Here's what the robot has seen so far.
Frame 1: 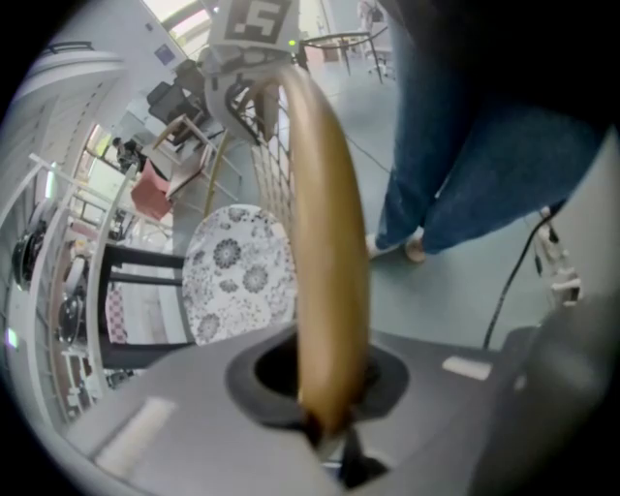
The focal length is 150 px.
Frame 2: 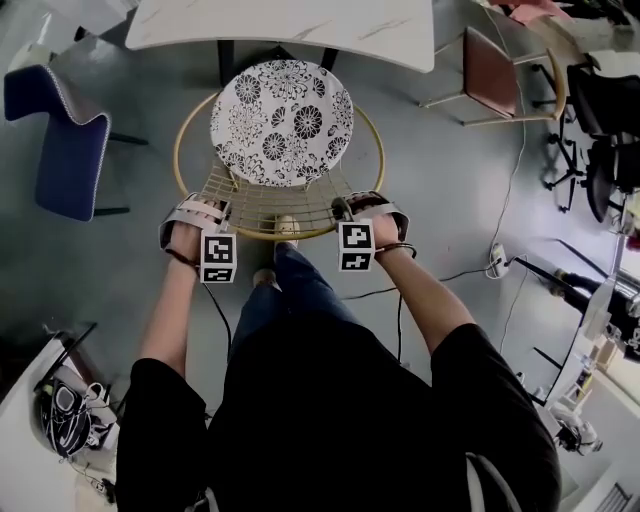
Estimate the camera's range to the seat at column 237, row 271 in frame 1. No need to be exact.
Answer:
36 centimetres.
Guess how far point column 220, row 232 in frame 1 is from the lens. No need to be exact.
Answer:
39 centimetres.
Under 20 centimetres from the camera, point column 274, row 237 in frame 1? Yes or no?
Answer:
No.
